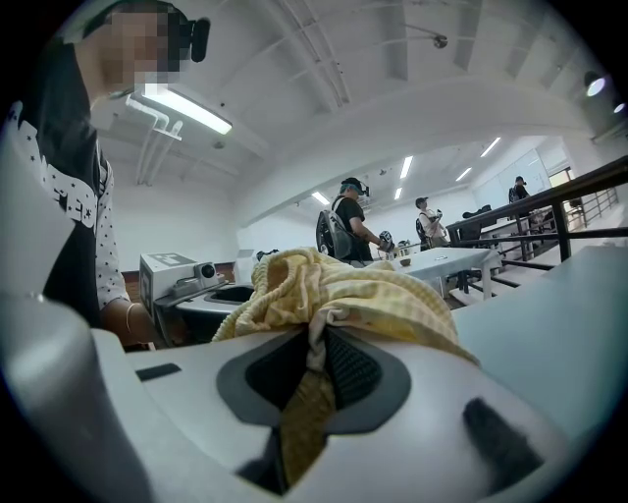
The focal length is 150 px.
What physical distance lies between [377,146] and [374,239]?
5.526 ft

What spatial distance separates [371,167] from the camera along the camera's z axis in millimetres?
2034

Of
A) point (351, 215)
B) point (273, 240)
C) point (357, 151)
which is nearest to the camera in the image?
point (351, 215)

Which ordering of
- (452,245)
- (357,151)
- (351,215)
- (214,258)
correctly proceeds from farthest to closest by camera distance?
(214,258) > (357,151) > (452,245) > (351,215)

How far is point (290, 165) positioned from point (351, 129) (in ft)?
3.94

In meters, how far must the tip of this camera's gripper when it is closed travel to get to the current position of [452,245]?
2.31

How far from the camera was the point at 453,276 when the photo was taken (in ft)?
6.87

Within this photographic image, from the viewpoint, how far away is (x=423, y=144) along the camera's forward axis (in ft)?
5.33

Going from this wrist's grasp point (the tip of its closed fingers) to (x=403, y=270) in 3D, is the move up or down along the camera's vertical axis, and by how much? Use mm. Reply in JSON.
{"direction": "down", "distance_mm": 102}

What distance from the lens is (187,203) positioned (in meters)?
2.08

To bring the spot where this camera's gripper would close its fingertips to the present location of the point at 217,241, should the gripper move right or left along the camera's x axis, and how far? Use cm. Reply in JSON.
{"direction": "left", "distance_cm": 197.8}

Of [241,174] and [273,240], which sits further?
[273,240]

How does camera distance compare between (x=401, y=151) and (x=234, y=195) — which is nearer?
(x=401, y=151)

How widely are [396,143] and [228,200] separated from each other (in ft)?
11.15

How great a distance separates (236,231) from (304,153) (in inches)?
82.84

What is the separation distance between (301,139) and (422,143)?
1.98 meters

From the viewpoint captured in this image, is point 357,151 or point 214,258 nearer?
point 357,151

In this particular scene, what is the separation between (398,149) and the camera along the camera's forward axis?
1.77 m

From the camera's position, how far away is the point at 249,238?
10.718 ft

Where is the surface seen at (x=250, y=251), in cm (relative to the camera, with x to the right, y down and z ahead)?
(-155.2, 1.7, 316.7)

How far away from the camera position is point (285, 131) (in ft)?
7.45

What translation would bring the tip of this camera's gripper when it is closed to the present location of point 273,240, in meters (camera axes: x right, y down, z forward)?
(-1.266, -0.357, 3.864)

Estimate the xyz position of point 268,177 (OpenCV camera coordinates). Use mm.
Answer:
(-982, -1420, 2594)

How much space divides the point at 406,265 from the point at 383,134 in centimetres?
200.8

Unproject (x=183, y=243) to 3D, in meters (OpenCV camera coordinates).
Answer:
(-2.255, -0.135, 1.961)

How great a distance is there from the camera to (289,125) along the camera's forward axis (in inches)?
85.94

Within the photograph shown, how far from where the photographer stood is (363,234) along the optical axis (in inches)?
43.98
